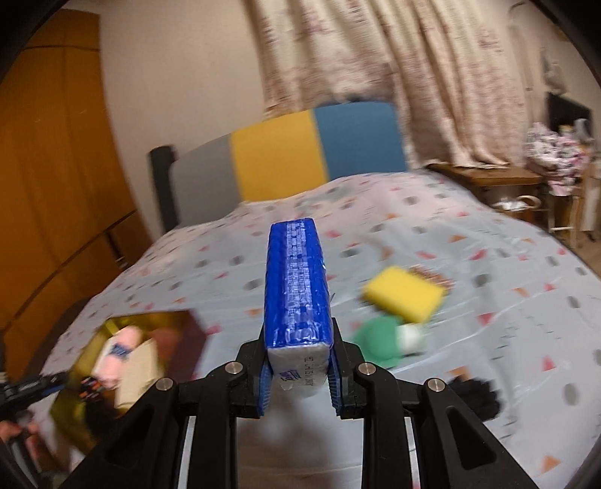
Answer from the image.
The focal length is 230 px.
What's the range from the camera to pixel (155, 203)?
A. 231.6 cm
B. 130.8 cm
B
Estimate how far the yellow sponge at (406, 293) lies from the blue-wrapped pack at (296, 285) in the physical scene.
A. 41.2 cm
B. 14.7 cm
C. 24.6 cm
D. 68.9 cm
C
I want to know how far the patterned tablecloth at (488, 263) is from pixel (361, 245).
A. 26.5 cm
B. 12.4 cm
A
